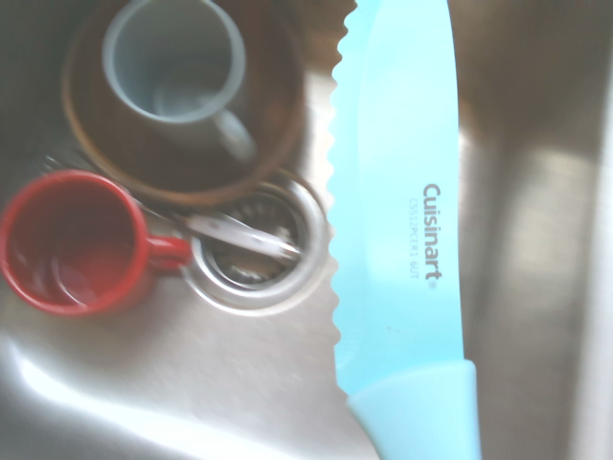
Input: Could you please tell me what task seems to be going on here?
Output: Handling dishes in a sink
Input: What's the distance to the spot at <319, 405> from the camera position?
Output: Approx. 16.7 inches.
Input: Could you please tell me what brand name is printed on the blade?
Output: The blade is printed with the name Cuisinart.
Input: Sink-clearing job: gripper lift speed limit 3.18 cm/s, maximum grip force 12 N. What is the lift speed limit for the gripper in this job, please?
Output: 3.18 cm/s
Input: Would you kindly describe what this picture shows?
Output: A light blue serrated knife is seen close up above a metal sink holding a red mug, a pale mug, a brown bowl and some metal cutlery near the drain.
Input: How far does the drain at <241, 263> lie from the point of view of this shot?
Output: Approx. 18.2 inches.
